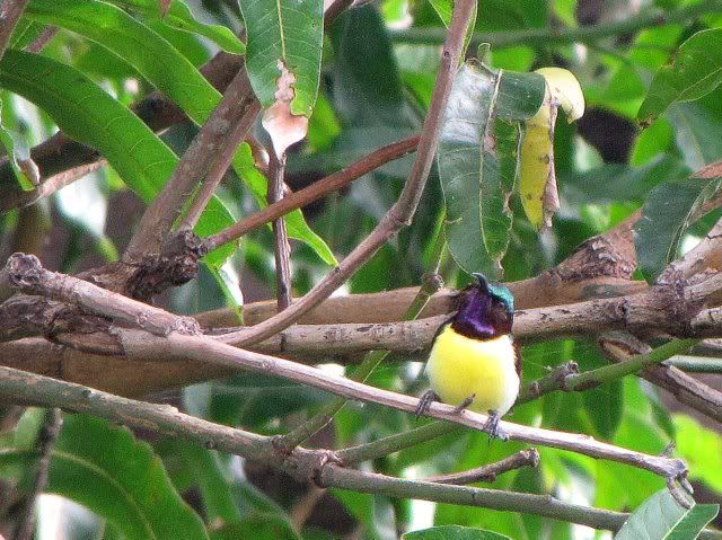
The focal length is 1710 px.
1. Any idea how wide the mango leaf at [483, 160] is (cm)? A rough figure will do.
Around 3 cm, I'd say.
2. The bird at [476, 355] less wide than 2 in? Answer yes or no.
Yes
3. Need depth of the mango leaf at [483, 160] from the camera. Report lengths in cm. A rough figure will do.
The camera is 67 cm from the mango leaf at [483, 160].
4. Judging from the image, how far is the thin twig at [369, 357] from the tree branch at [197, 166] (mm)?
That's roughly 112 mm.
